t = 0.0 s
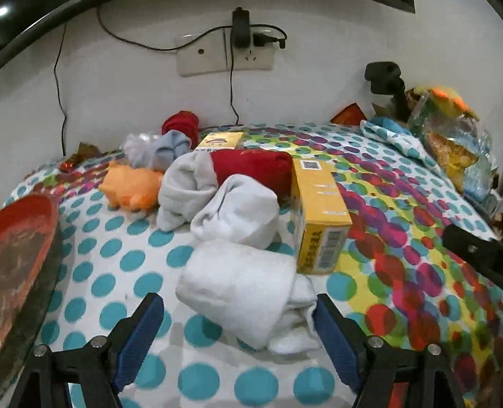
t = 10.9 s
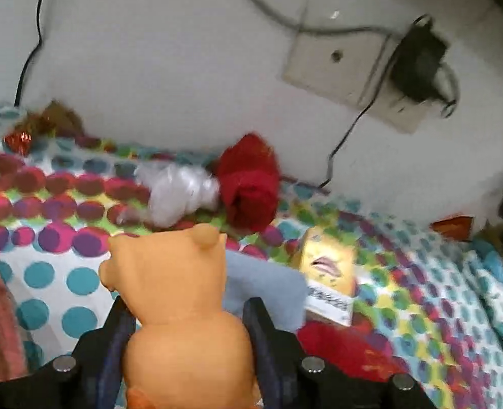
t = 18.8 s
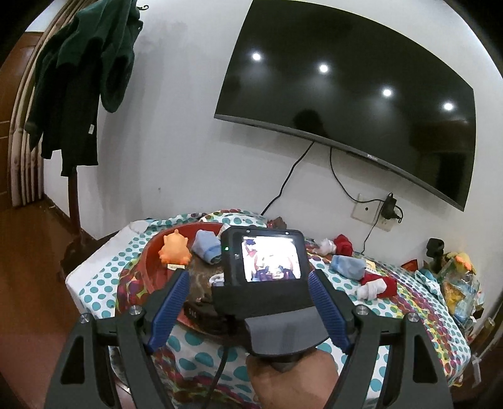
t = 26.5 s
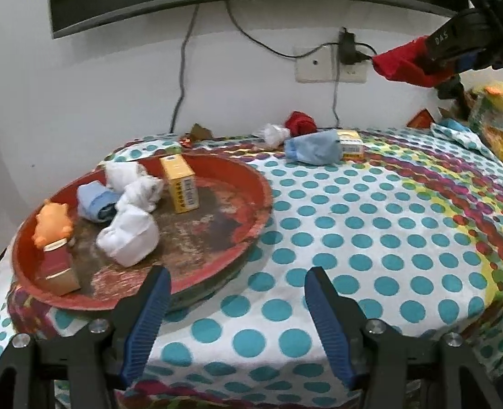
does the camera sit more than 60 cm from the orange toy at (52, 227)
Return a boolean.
false
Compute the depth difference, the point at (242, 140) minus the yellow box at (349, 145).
14 cm
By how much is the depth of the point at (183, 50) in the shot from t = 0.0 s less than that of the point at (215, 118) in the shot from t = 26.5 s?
30 cm
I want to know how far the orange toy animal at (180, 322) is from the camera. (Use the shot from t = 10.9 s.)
10 cm
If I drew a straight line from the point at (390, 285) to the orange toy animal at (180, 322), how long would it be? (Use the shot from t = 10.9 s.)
28 cm
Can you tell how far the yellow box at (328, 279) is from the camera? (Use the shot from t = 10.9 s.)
24 cm
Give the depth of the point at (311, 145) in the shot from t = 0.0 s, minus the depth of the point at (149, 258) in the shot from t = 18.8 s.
7 cm
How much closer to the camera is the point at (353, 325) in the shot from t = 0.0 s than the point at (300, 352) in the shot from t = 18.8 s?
4 cm
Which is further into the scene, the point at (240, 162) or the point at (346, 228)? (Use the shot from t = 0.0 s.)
the point at (240, 162)
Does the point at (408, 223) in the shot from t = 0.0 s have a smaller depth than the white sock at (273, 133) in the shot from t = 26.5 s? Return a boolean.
true
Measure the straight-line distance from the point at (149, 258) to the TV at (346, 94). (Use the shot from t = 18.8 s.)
62 cm
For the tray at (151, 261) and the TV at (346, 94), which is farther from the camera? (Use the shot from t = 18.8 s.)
the TV
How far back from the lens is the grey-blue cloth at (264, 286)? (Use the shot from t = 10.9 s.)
19 cm
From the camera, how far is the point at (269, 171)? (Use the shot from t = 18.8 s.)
63 cm
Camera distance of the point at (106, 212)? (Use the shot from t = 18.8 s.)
92 cm
